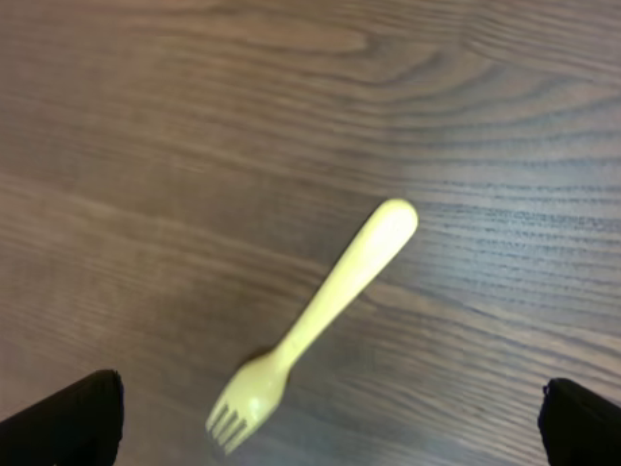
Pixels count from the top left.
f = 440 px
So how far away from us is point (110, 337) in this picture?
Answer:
~25.4 cm
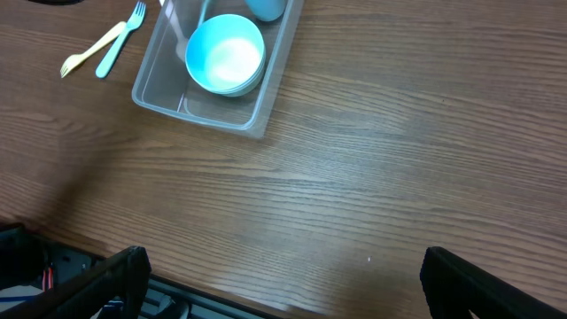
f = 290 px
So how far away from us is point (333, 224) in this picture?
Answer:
~41.3 cm
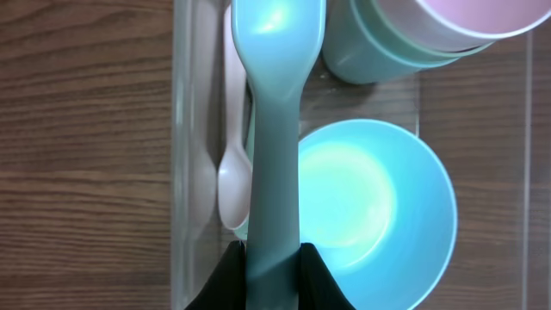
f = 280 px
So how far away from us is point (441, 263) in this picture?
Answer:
~16.8 cm
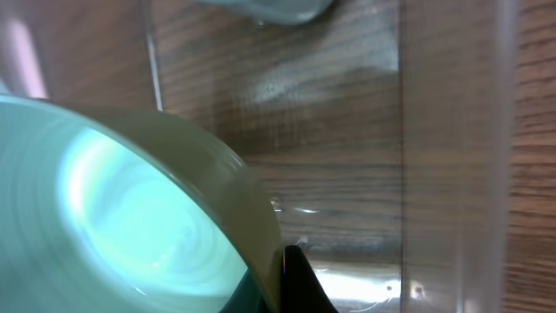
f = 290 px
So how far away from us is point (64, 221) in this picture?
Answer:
~12.0 cm
